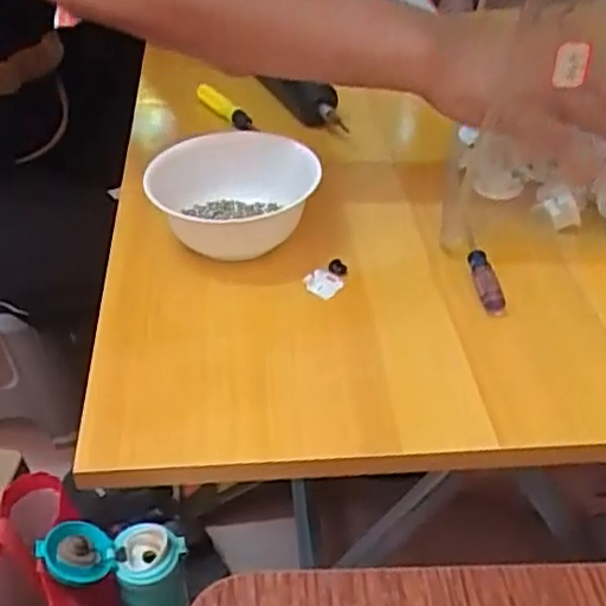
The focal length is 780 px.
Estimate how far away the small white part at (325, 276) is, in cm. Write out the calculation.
Edges: (307, 290), (347, 267)
Real size ≈ 3.0 cm
Apparent size = √((347 - 307)² + (290 - 267)²) = 46 px
Depth = focal length · real size / apparent size = 780 · 3.0 / 46 = 50.9 cm
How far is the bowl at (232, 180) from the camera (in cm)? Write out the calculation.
Edges: (142, 178), (322, 178)
Real size ≈ 12.5 cm
Apparent size = 322 - 142 = 180 px
Depth = focal length · real size / apparent size = 780 · 12.5 / 180 = 54.2 cm
